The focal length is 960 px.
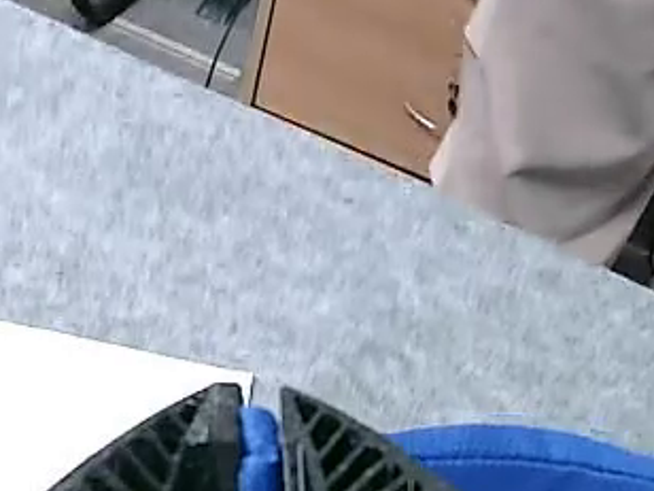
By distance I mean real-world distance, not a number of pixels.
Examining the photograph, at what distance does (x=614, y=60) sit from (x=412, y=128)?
56.1 centimetres

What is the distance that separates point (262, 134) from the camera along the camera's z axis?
460 mm

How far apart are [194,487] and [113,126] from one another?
0.352m

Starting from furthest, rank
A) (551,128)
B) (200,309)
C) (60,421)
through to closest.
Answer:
(551,128)
(200,309)
(60,421)

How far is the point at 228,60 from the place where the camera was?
1490 millimetres

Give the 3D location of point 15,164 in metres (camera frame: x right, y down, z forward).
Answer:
(-0.137, -0.035, 0.420)

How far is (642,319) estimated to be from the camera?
1.345 ft

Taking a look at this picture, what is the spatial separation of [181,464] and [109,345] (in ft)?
0.821

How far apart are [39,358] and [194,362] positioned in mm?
56

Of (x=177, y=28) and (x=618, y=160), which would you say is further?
(x=177, y=28)

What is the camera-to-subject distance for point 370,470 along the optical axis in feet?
0.354

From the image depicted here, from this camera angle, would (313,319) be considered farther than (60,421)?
Yes

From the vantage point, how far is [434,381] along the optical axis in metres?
0.369

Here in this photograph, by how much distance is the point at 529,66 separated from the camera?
60.9 centimetres

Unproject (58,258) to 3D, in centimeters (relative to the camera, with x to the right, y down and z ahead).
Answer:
(-10.8, 0.5, 38.4)

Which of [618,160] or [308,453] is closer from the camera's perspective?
[308,453]

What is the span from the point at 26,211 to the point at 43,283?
0.139 feet

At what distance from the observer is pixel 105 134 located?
443mm

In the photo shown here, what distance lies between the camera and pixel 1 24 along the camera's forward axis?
1.619 feet

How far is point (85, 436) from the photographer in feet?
1.055

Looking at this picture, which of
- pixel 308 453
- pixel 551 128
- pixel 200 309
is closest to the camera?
pixel 308 453

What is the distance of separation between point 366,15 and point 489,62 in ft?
1.487

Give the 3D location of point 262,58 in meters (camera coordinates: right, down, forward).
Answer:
(-0.077, -0.222, 1.143)
